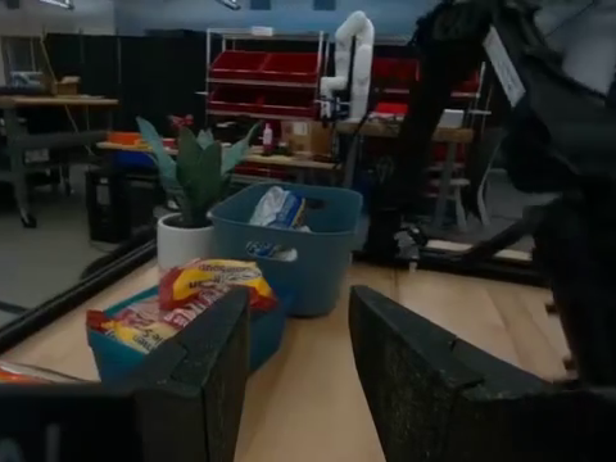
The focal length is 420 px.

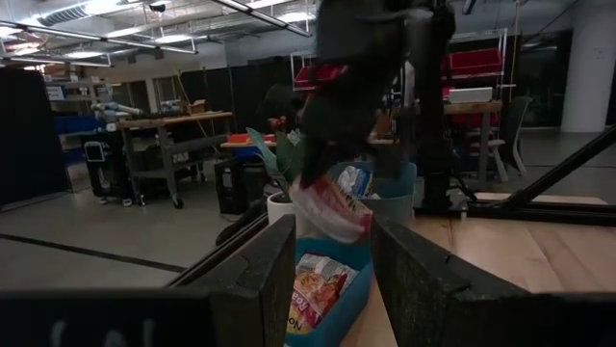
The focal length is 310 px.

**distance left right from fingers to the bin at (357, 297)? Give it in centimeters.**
4.9 cm to the right

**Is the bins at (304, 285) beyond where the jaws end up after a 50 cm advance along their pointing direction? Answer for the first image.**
no

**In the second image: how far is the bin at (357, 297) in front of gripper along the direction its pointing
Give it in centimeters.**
21.9 cm

